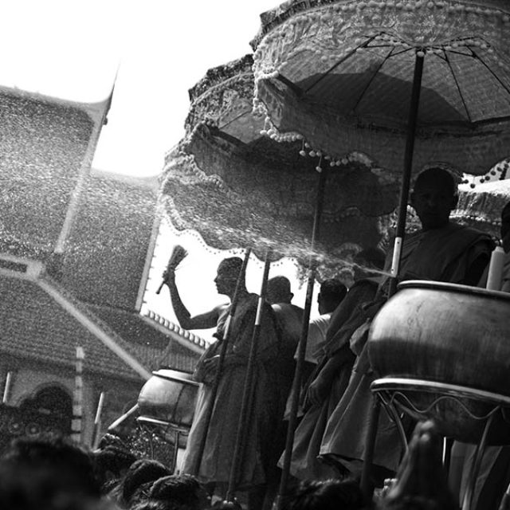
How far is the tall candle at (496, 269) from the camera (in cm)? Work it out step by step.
Opposite edges: (501, 247), (496, 291)
Real size ≈ 16.3 cm
Size in pixels = √((501 − 496)² + (291 − 247)²) = 44 px
Focal length ≈ 1240 px
Depth = focal length × real size / size in pixels = 1240 × 16.3 / 44 = 459.4 cm
